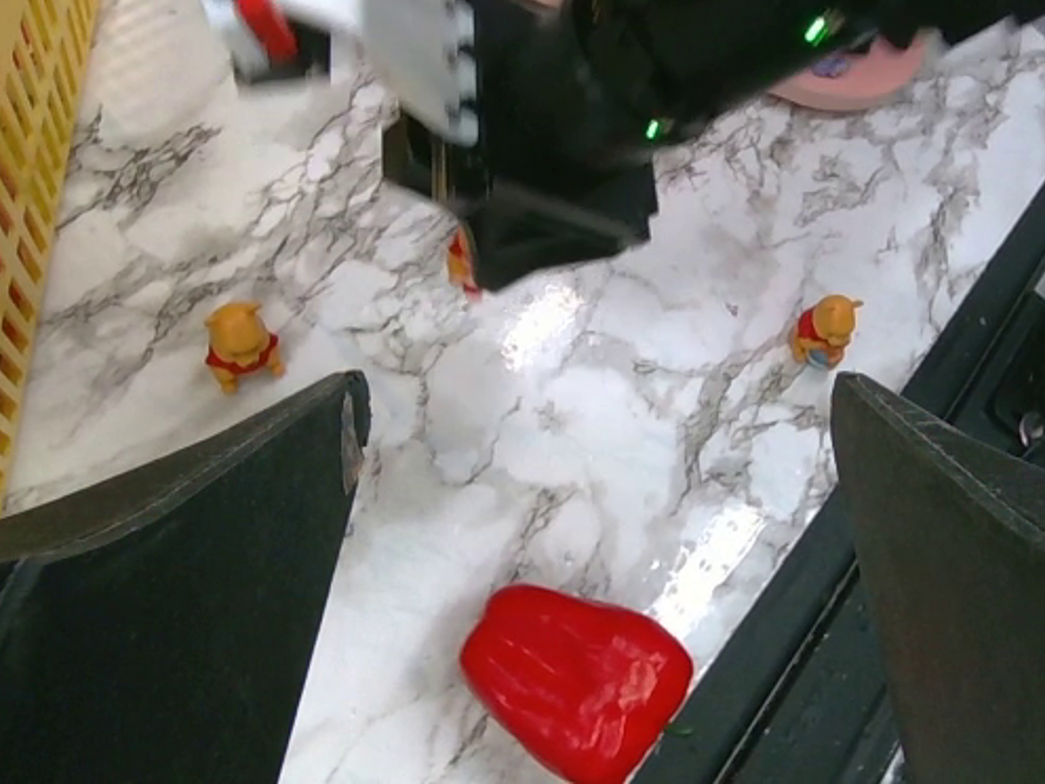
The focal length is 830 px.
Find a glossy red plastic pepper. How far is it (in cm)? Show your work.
Pixel: (574, 679)
Edges: (483, 611), (660, 736)
Span in the image = √((660 - 483)² + (736 - 611)²) = 217 px
True span ≈ 8.7 cm
Depth = focal length × true span / span in the image = 830 × 8.7 / 217 = 33.3 cm
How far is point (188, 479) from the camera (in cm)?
9.6
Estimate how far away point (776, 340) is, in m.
0.489
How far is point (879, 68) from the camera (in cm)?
57.1
